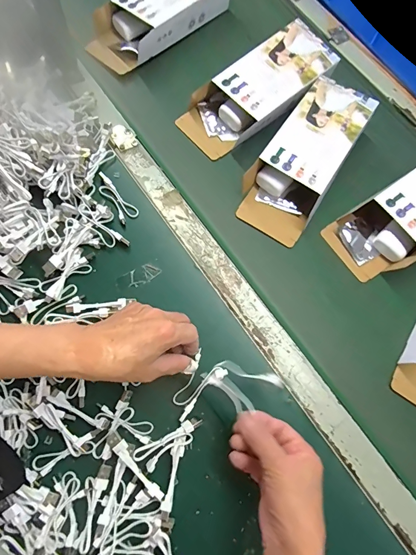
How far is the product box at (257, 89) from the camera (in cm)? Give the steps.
Edge pixels: (189, 138), (323, 41)
True size ≈ 25.6 cm
Size in pixels = √((323 - 189)² + (138 - 41)²) = 165 px
Focal length ≈ 340 px
Distance from the camera = focal length · true size / size in pixels = 340 · 25.6 / 165 = 52.8 cm
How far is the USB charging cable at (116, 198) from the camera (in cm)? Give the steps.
Edge pixels: (99, 171), (133, 218)
True size ≈ 7.9 cm
Size in pixels = √((133 - 99)² + (218 - 171)²) = 58 px
Distance from the camera = focal length · true size / size in pixels = 340 · 7.9 / 58 = 46.3 cm
